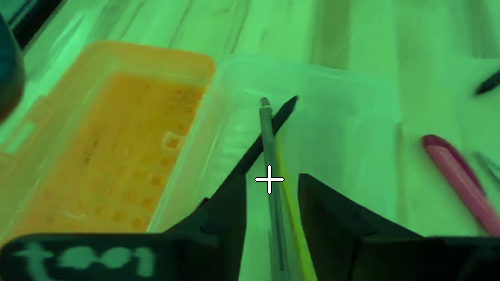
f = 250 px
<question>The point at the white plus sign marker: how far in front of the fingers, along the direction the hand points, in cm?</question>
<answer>7.0</answer>
